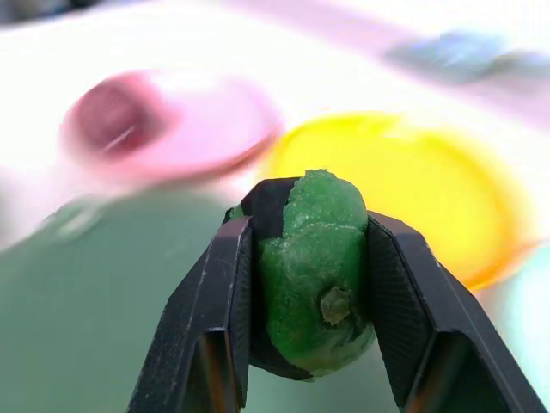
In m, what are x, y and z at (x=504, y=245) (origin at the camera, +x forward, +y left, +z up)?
(0.223, -0.156, -0.026)

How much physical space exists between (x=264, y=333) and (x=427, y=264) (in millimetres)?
40

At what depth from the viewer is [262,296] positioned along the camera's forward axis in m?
0.08

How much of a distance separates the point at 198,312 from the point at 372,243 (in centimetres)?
4.3

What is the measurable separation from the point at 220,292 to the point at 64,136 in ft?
1.09

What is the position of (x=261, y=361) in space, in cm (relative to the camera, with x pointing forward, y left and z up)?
(8.4, 0.2, -3.9)

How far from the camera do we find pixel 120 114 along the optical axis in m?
0.31

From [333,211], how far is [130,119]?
28.8 centimetres

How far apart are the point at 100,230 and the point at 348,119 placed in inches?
9.50

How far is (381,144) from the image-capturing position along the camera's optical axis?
1.037ft

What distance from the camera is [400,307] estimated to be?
0.214 ft

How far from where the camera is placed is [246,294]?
7.0cm

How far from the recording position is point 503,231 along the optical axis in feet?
0.76

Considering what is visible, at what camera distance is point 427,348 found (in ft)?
0.19

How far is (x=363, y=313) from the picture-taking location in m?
0.08

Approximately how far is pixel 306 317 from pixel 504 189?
0.26m

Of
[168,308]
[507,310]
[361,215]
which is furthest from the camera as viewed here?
[507,310]

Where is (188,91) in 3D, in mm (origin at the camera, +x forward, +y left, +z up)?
(381, 92, 129)

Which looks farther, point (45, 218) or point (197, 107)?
point (197, 107)

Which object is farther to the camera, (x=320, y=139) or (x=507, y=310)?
(x=320, y=139)

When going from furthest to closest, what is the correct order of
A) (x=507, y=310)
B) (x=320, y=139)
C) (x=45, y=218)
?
(x=320, y=139) → (x=45, y=218) → (x=507, y=310)

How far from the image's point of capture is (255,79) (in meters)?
0.41

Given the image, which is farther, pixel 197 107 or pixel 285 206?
pixel 197 107
